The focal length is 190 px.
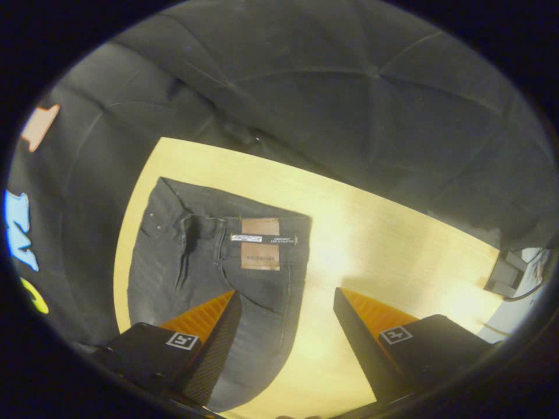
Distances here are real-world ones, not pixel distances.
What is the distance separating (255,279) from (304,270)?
55 mm

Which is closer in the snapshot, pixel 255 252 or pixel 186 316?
pixel 186 316

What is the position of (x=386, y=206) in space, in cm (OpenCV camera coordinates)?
(10.9, -0.4, 16.8)

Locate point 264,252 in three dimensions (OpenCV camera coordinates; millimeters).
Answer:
(-16, 51, 188)

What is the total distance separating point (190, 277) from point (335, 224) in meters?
0.203

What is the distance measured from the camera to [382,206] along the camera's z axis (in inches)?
6.70

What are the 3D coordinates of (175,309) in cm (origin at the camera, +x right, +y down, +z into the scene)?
(-16.6, 17.7, 22.0)

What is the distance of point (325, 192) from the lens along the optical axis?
7.70 inches

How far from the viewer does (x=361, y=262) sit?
0.541 ft

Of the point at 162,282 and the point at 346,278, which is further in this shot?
the point at 162,282

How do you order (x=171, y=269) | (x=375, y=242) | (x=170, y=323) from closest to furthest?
(x=170, y=323), (x=375, y=242), (x=171, y=269)

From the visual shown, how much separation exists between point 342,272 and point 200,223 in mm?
170

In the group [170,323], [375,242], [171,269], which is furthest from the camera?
[171,269]

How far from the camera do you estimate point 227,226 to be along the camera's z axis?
0.660 ft

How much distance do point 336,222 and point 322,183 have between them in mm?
51

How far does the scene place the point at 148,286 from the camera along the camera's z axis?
25.1cm

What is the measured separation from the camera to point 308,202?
0.200m

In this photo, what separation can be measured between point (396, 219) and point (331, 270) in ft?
0.291

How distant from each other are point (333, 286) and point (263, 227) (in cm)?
10.0

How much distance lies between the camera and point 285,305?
6.90 inches

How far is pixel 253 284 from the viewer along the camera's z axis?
18.8cm

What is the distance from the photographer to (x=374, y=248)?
6.46 inches
